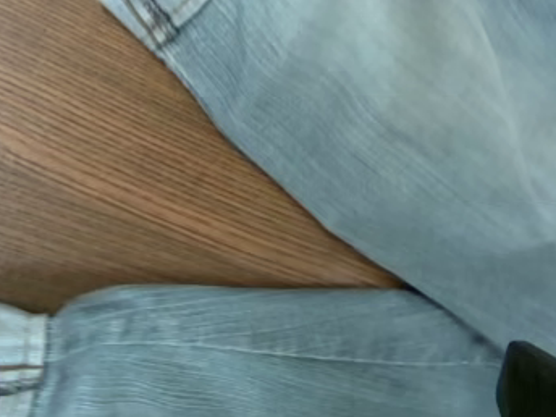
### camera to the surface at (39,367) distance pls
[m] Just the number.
0.21

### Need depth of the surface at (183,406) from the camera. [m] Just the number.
0.24

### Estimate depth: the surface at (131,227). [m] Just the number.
0.23

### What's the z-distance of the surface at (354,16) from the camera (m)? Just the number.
0.26

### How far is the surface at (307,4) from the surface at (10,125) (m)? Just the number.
0.15

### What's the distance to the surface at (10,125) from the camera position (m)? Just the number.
0.21

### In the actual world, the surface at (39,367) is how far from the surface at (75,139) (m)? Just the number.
0.10

